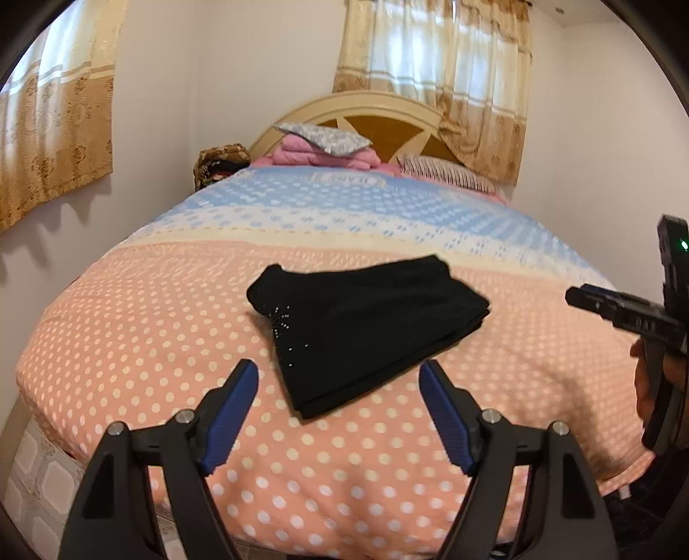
| farther from viewpoint the surface at x=285, y=109 vs the surface at x=401, y=182 | the surface at x=285, y=109 |
| the surface at x=321, y=122 depth value | 59.4 inches |
| the surface at x=411, y=297 distance to camera | 12.5 inches |
| depth reading for the surface at x=208, y=374 | 9.1 inches |
| estimated depth of the surface at x=171, y=272 | 14.4 inches |
| dist the surface at x=411, y=297 to the surface at x=401, y=182 | 37.7 inches |
| the surface at x=166, y=222 camera depth | 21.3 inches |
| est. distance the surface at x=321, y=122 to the surface at x=166, y=222 | 55.3 inches |
